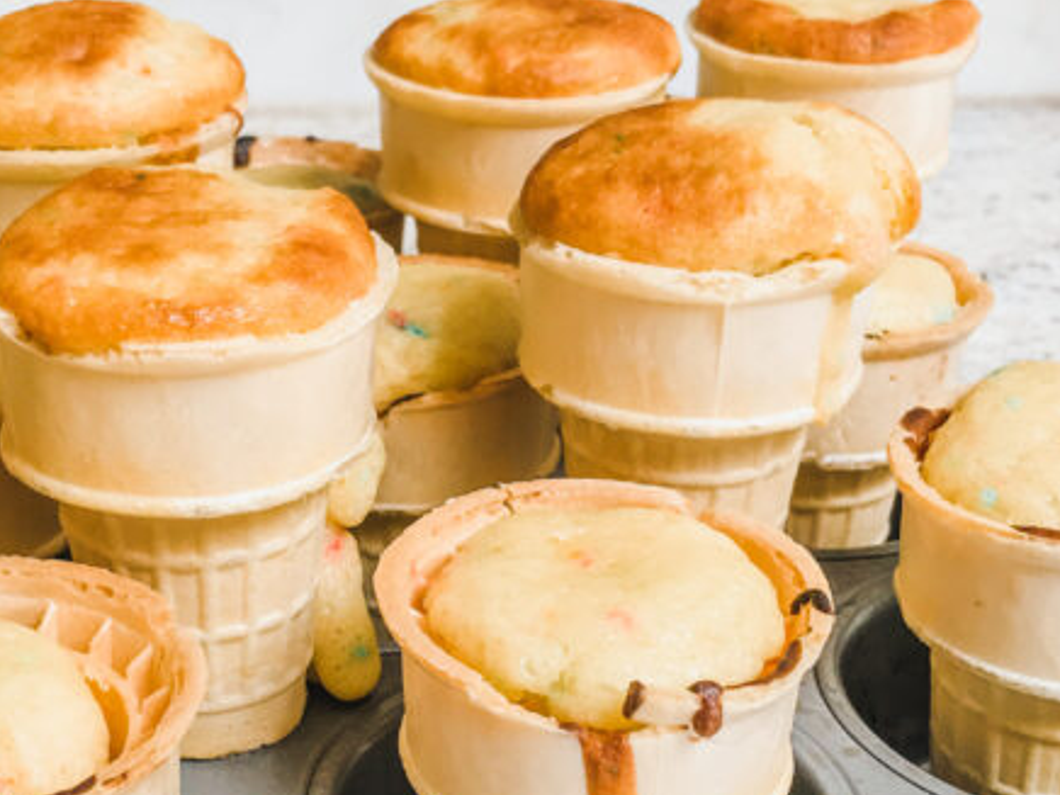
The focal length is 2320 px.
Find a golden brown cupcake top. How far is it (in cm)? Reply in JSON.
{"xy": [723, 185], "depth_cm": 34.5}
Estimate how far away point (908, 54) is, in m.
0.401
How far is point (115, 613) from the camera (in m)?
0.313
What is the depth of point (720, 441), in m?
0.358
